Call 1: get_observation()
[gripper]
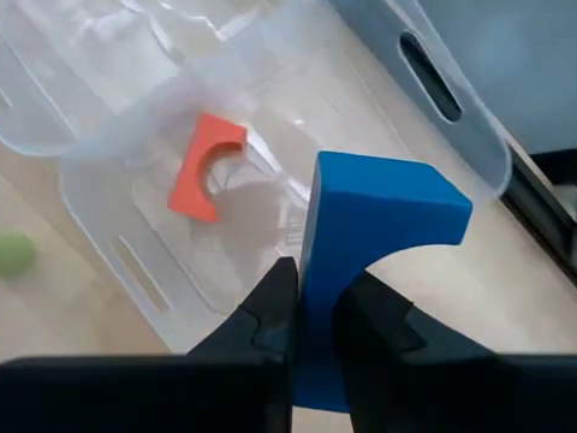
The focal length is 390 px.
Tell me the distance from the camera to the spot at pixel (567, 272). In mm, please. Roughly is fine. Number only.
293
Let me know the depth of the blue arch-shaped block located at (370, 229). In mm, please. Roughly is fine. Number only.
78
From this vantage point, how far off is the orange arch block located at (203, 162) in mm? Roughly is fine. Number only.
237
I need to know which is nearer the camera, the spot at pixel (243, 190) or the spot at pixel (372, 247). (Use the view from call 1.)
spot at pixel (372, 247)
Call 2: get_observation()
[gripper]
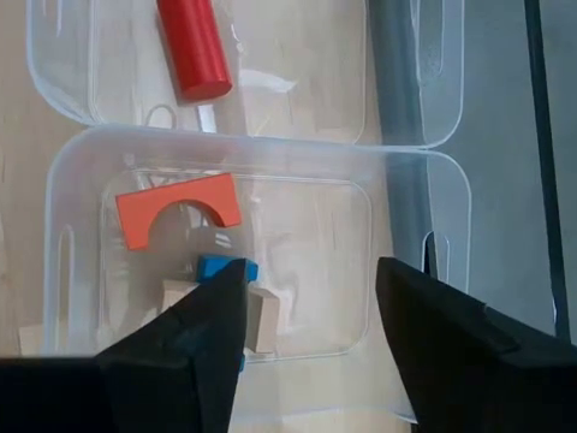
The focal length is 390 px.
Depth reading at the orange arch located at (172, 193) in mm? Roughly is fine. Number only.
203
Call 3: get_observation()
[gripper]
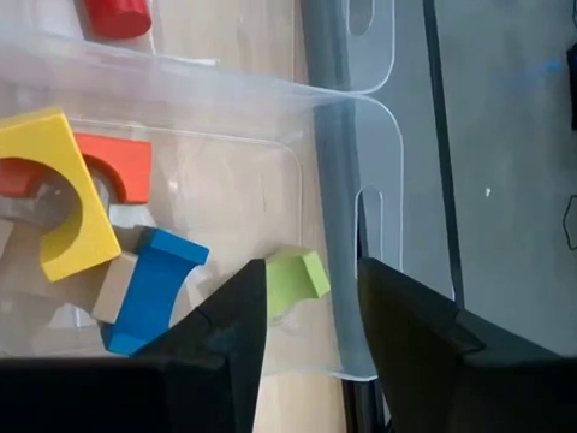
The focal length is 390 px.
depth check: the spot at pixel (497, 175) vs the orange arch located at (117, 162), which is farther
spot at pixel (497, 175)
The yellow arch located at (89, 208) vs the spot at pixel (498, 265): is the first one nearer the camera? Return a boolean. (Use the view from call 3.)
true
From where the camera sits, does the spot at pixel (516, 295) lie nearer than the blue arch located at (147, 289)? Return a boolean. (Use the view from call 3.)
false
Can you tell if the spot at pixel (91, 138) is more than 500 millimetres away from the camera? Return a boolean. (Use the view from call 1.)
false
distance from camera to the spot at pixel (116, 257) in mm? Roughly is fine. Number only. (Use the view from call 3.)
166
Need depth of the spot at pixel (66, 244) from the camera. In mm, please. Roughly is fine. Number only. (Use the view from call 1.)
256
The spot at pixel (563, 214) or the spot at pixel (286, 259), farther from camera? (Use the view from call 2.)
spot at pixel (563, 214)
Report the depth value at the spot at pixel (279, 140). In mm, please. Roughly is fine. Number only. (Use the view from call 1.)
270
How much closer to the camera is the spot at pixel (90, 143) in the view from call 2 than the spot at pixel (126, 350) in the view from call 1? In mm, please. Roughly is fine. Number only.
44
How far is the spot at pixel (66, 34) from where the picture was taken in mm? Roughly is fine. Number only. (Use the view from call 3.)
195
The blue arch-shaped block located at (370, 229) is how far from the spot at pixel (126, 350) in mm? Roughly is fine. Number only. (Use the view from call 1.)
241
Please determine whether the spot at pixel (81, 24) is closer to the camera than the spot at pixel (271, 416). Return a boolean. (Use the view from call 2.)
true
